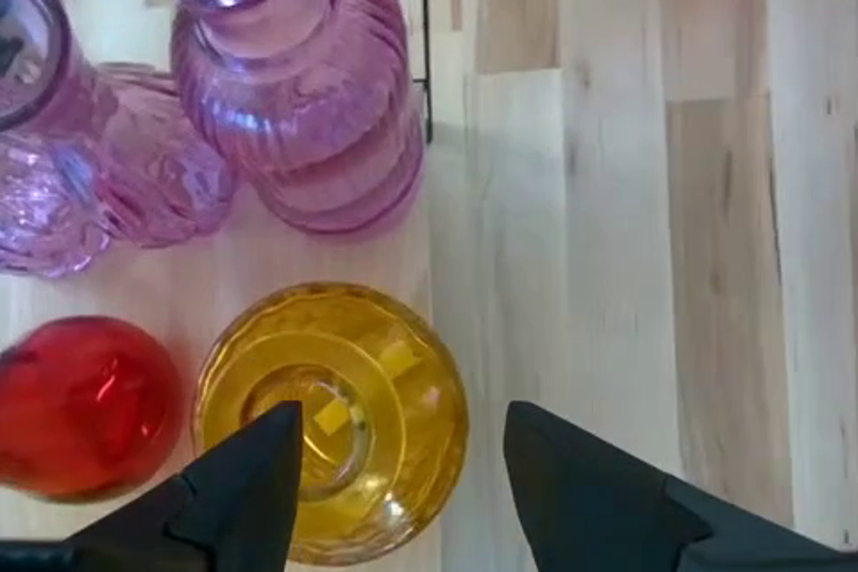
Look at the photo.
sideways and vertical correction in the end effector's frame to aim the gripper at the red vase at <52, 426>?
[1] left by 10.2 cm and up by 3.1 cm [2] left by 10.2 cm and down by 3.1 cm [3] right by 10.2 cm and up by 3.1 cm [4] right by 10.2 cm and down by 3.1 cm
[2] left by 10.2 cm and down by 3.1 cm
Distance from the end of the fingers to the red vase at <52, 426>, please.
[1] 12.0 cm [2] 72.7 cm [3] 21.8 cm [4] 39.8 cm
[1] 12.0 cm
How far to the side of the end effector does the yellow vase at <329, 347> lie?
left by 1.7 cm
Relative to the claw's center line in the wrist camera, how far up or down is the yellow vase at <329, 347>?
up by 0.7 cm
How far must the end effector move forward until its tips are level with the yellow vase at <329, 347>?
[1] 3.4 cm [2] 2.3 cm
[2] 2.3 cm
